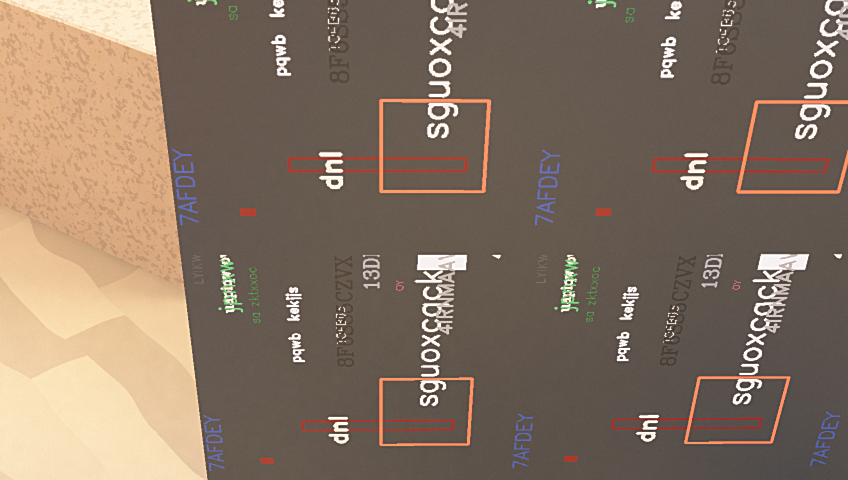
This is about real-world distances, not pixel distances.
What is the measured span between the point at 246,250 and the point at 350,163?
0.087ft

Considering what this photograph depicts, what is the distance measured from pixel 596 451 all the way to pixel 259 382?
7.1cm

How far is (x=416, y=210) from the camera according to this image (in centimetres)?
21.9

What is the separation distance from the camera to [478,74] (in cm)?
20.3

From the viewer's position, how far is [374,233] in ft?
0.727

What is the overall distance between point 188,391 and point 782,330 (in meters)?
0.198

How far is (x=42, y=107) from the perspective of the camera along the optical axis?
0.406 m

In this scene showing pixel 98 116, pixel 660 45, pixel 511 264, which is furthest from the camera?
pixel 98 116

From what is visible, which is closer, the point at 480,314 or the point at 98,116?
the point at 480,314

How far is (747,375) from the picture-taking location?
245mm

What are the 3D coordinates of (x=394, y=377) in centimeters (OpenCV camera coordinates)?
(-0.6, 2.7, 24.3)

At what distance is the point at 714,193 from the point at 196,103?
0.297ft

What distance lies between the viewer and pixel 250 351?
23.8 cm

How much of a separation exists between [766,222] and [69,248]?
0.278m

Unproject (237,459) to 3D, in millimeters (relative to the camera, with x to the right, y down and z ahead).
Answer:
(-38, 45, 255)

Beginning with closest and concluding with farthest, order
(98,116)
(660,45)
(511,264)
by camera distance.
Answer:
(660,45) < (511,264) < (98,116)

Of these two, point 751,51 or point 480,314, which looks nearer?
point 751,51

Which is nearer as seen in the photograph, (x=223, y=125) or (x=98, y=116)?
(x=223, y=125)

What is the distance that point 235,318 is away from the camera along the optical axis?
233 mm

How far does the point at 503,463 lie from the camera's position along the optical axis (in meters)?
0.258

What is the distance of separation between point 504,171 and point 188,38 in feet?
0.189

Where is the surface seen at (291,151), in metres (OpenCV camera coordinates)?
(-0.022, -0.015, 0.211)

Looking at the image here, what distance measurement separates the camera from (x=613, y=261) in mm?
227
